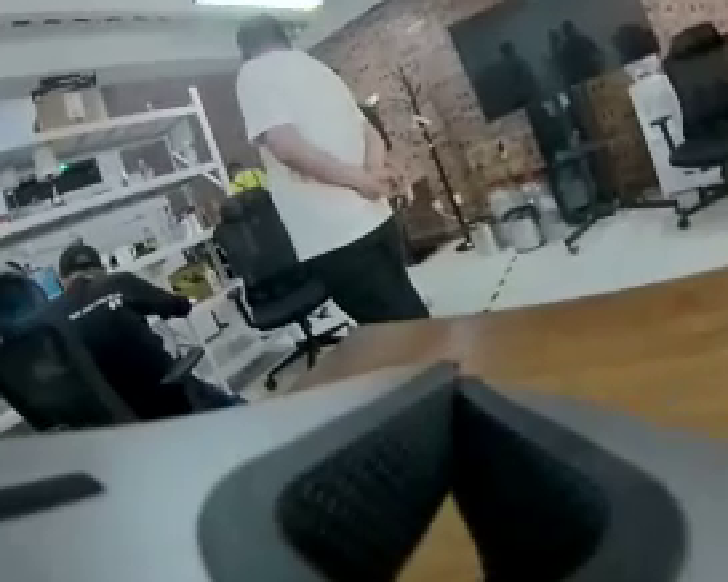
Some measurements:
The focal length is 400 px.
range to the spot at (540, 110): 2.294 metres
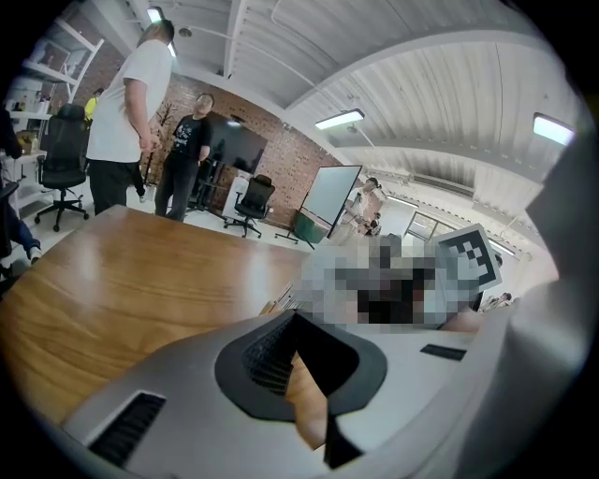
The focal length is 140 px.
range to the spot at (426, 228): 4.392 metres
